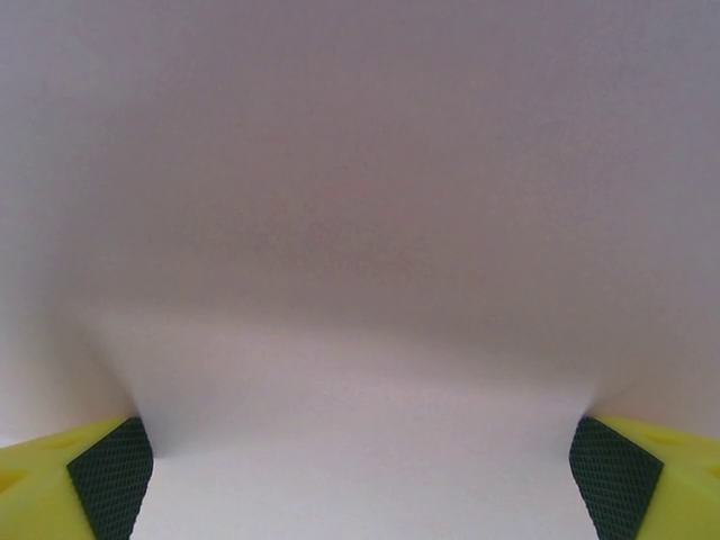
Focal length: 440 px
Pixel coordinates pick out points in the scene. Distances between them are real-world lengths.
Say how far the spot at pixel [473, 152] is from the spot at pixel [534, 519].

~8.9 centimetres.

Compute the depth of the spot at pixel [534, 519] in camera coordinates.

~10.3 centimetres.

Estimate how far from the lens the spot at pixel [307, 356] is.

~8.2 centimetres.

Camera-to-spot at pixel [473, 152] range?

~6.4 centimetres.

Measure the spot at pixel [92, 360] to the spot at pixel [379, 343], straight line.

~5.5 centimetres.

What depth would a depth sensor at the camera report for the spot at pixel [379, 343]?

~8.0 centimetres.

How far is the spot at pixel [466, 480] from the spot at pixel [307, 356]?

~4.8 centimetres.

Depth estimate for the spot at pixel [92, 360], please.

~8.4 centimetres.

